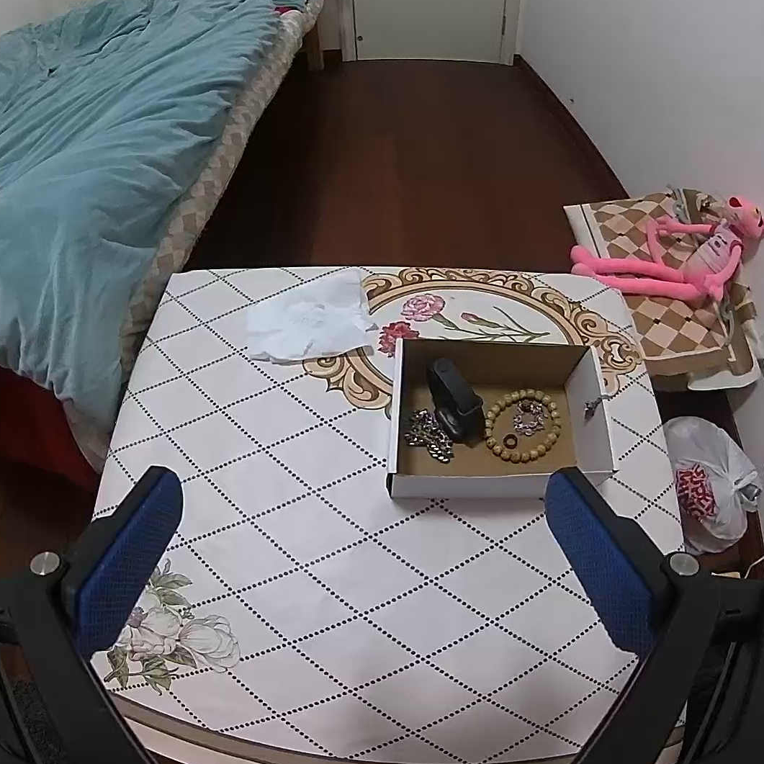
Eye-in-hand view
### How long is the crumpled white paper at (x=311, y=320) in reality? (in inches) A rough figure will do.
5

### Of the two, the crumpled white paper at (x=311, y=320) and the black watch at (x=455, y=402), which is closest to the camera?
black watch

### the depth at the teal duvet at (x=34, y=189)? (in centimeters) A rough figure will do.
39

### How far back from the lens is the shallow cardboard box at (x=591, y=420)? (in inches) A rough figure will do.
13

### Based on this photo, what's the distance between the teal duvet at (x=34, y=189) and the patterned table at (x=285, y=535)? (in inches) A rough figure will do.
19

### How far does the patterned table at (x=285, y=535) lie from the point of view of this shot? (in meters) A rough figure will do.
0.34

